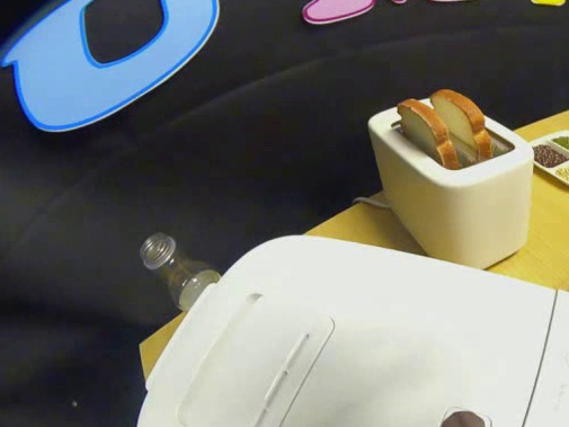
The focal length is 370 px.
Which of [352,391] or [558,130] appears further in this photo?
[558,130]

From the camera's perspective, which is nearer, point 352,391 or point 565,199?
point 352,391

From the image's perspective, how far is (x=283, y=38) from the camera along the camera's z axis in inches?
18.29

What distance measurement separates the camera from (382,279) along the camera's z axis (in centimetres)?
19.5

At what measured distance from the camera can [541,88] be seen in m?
0.661

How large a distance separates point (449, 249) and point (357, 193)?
0.300m

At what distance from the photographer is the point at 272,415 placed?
0.505ft

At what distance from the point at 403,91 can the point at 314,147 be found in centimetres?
18.6

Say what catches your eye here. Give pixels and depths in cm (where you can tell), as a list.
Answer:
- white rice cooker (354,376): 15.3 cm
- clear bottle (174,269)
- white toaster (455,190): 30.7 cm

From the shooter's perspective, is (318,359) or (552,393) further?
(318,359)

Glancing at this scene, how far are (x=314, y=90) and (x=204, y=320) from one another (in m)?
0.422

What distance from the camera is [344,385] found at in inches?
5.97

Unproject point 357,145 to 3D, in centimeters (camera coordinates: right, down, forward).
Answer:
(11.5, -13.1, 59.8)

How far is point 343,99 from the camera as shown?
547 mm

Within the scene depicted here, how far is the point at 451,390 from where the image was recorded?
0.128 metres

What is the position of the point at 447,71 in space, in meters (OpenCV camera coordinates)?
(0.258, -0.310, 0.572)

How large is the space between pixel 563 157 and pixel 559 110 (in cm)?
40.1

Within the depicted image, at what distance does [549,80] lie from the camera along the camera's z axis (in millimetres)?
655
